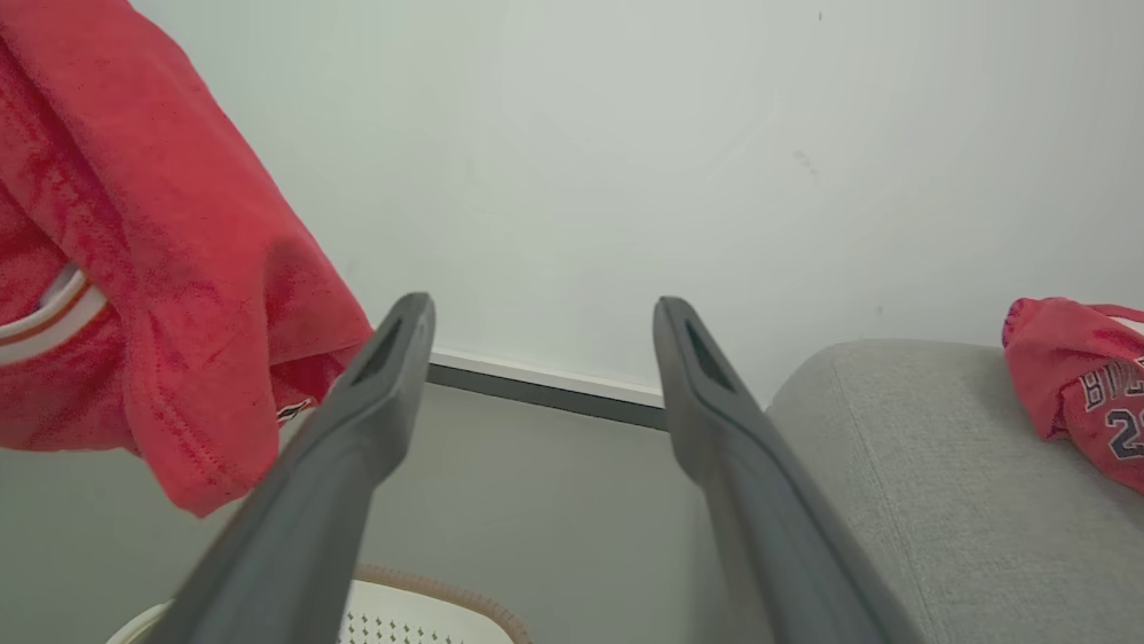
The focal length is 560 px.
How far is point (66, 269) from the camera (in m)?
0.188
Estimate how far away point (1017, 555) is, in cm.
27.9
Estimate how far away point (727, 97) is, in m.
0.665
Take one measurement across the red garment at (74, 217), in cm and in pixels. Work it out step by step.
Actual size ≈ 16.4 cm
Endpoints: (11, 448), (133, 8)
Size in the image = √((133 - 11)² + (448 - 8)²) = 457 px
